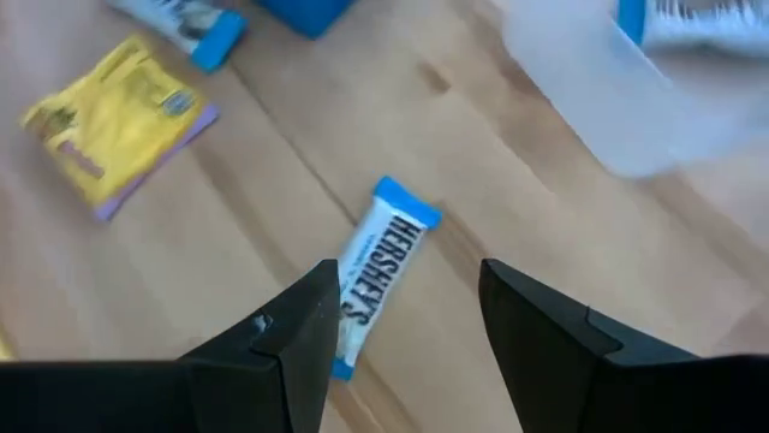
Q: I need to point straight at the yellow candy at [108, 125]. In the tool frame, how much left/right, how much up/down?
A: The gripper should go 14.4 centimetres left and 2.9 centimetres up.
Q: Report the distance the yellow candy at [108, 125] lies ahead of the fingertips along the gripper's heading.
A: Something like 9.6 centimetres.
